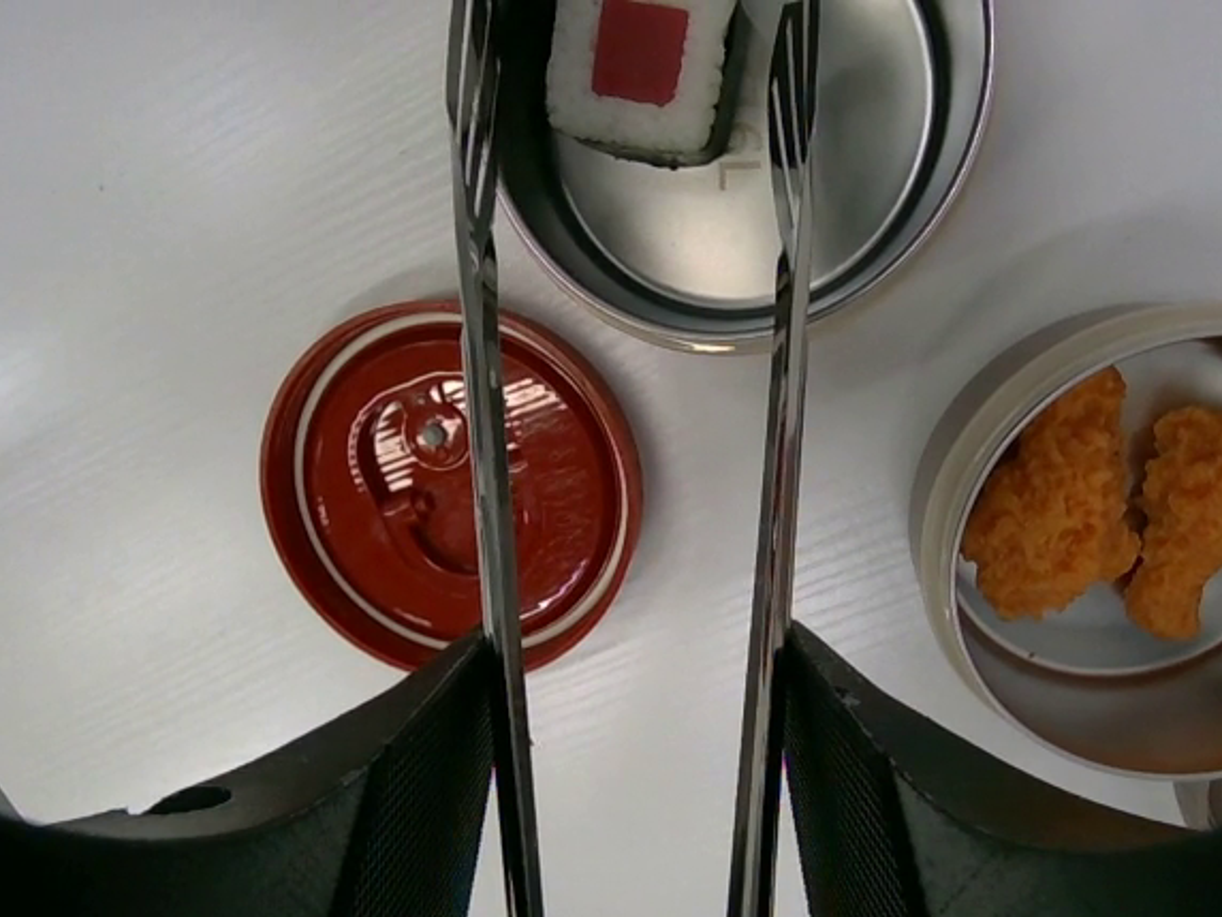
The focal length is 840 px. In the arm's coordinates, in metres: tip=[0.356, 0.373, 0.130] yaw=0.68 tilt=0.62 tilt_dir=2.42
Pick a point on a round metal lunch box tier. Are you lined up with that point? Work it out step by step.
Round metal lunch box tier: at (915, 150)
Going straight down, the gripper lands at: (683, 493)
Gap right in the image ≈ 0.060 m
Gap up in the image ≈ 0.096 m
Image right, in the arm's axes = (cos(yaw), sin(yaw)) = (cos(0.68), sin(0.68)) = (0.778, 0.629)
Image up, in the arm's axes = (-sin(yaw), cos(yaw)) = (-0.629, 0.778)
Move = gap right × image right + gap up × image up = 0.060 × (0.778, 0.629) + 0.096 × (-0.629, 0.778) = (-0.014, 0.112) m
New position = tip + move = (0.356, 0.373) + (-0.014, 0.112) = (0.342, 0.485) m
Distance to move = √((-0.014)² + 0.112²) = 0.113 m
Lined up (within 0.02 m)? 0.113 ≥ 0.02, so no
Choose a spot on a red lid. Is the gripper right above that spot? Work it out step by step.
Red lid: at (449, 488)
Going straight down, the gripper lands at: (683, 493)
Gap right in the image ≈ -0.072 m
Gap up in the image ≈ -0.001 m
Image right, in the arm's axes = (cos(yaw), sin(yaw)) = (cos(0.68), sin(0.68)) = (0.778, 0.629)
Image up, in the arm's axes = (-sin(yaw), cos(yaw)) = (-0.629, 0.778)
Move = gap right × image right + gap up × image up = -0.072 × (0.778, 0.629) + (-0.001) × (-0.629, 0.778) = (-0.055, -0.046) m
New position = tip + move = (0.356, 0.373) + (-0.055, -0.046) = (0.301, 0.327) m
Distance to move = √((-0.055)² + (-0.046)²) = 0.072 m
Lined up (within 0.02 m)? 0.072 ≥ 0.02, so no
